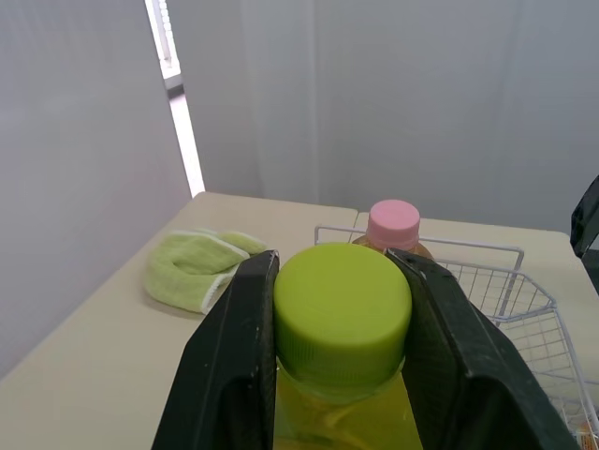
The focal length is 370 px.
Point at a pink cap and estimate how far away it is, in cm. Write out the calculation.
Location: (394, 219)
Edges: (368, 222), (418, 226)
Size in pixels = sqrt((418 - 368)**2 + (226 - 222)**2) = 50 px
Real size ~ 2.8 cm
Depth = focal length * real size / size in pixels = 370 * 2.8 / 50 = 20.7 cm
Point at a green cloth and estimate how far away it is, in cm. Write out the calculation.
Location: (192, 262)
Edges: (162, 301), (225, 231)
Size in pixels = sqrt((225 - 162)**2 + (301 - 231)**2) = 94 px
Real size ~ 15.2 cm
Depth = focal length * real size / size in pixels = 370 * 15.2 / 94 = 59.8 cm
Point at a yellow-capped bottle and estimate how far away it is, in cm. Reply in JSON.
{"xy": [342, 297], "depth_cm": 7.8}
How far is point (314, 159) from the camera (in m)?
1.022
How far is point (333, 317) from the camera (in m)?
0.074
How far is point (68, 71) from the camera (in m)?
0.601
